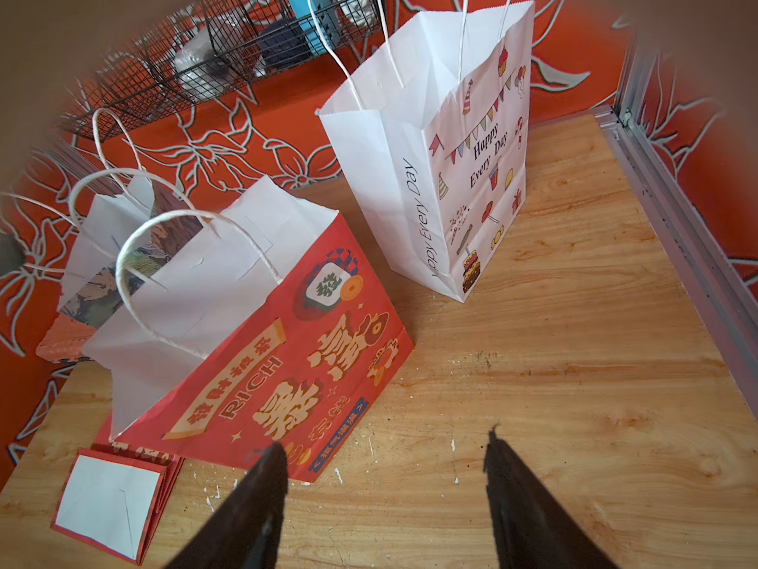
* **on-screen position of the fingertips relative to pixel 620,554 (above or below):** Above.
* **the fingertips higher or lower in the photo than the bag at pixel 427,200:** Lower.
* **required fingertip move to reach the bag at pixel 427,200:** Right 39 millimetres / up 6 millimetres / forward 272 millimetres.
